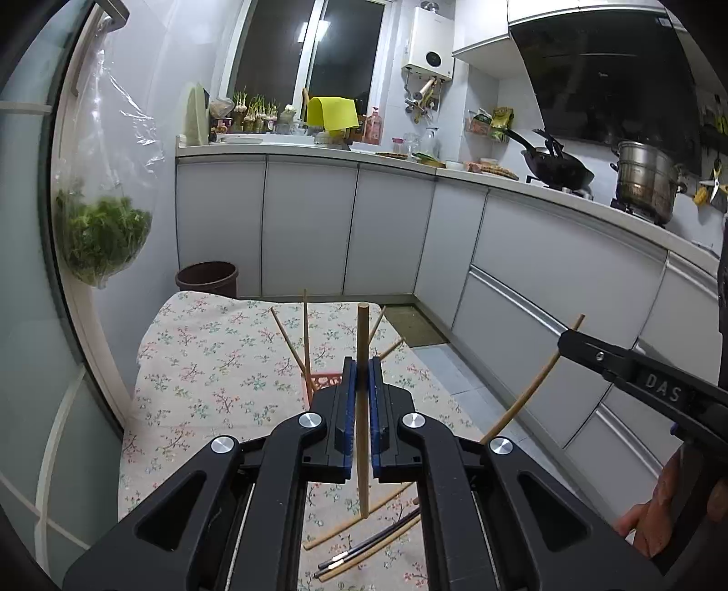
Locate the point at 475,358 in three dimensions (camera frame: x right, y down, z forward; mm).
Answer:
(459, 252, 1079)

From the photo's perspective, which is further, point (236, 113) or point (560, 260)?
point (236, 113)

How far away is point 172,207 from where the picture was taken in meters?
0.908

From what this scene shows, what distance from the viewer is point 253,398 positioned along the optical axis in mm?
453

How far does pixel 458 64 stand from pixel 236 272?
1.818 m

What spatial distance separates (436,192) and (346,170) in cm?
45.2

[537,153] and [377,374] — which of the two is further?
[537,153]

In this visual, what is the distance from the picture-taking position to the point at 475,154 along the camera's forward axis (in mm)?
1482

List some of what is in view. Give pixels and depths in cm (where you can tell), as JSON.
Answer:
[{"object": "red basket", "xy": [326, 380]}, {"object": "floral-cloth bench", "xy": [205, 364], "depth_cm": 49.1}, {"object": "pale chopstick", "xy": [363, 328]}]

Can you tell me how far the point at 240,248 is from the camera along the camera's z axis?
3.694ft

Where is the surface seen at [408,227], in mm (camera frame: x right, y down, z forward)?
(219, -341, 1345)

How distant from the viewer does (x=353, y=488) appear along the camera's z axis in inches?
12.84

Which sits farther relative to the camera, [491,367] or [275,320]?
[491,367]

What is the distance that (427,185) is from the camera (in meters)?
1.268

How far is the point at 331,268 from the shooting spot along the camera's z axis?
1.313 meters

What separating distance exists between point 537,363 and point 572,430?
258mm

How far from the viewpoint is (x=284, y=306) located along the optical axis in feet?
2.443

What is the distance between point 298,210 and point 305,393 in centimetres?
86.9
